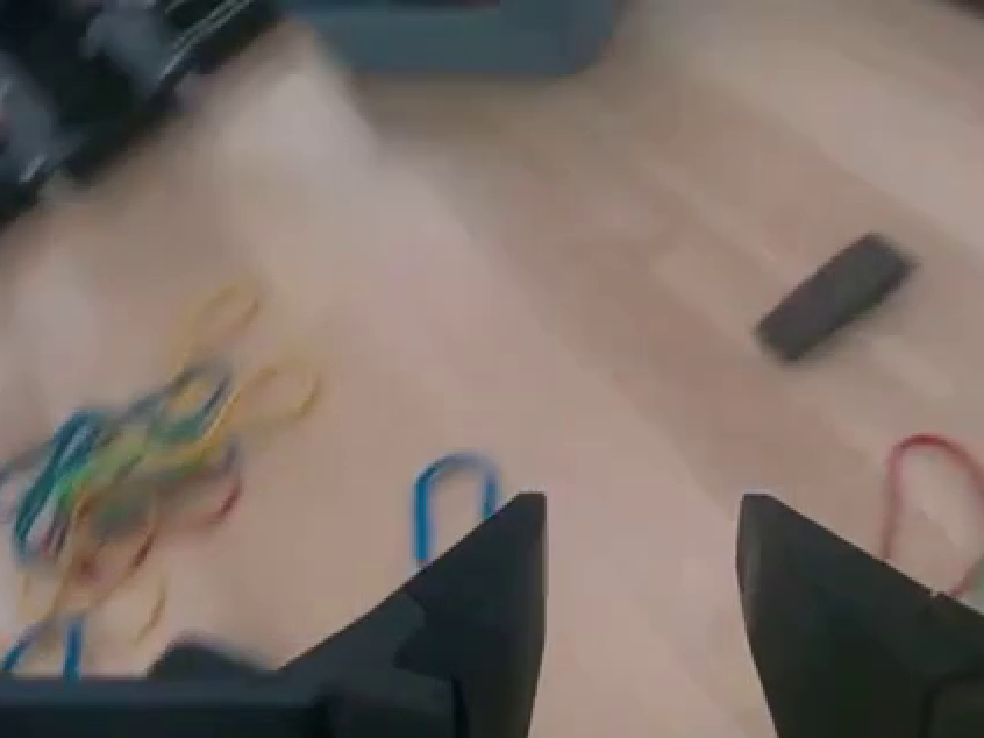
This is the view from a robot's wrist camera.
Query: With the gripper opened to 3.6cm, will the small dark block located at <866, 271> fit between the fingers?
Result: yes
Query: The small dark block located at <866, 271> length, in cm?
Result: approximately 6cm
